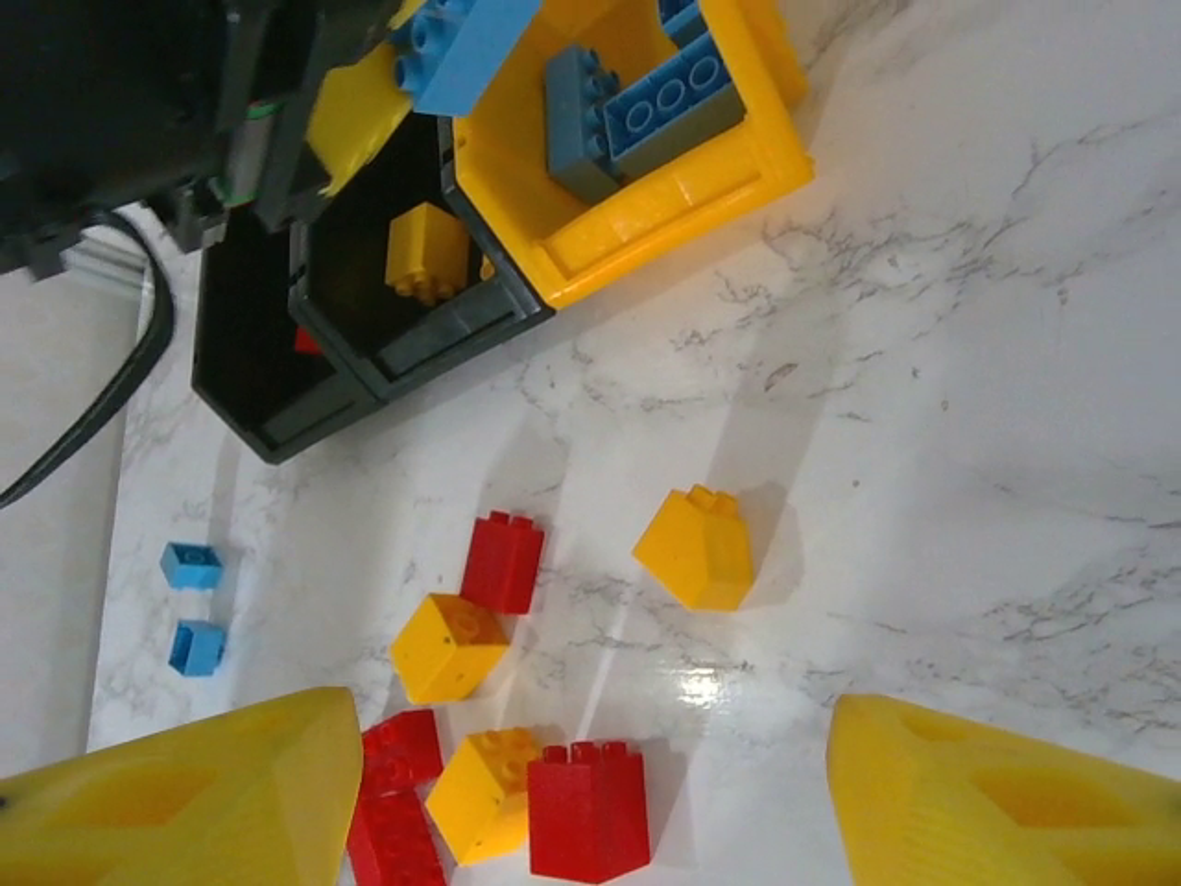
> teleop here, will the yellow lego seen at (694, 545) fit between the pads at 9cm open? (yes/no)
yes
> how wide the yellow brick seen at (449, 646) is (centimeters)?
About 4.2cm.
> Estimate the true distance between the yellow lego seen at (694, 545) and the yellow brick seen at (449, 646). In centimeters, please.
Approximately 12.8cm.
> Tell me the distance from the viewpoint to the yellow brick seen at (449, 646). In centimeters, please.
Roughly 31.1cm from the viewpoint.
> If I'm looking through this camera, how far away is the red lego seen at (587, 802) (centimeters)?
Looks like 25.0cm.
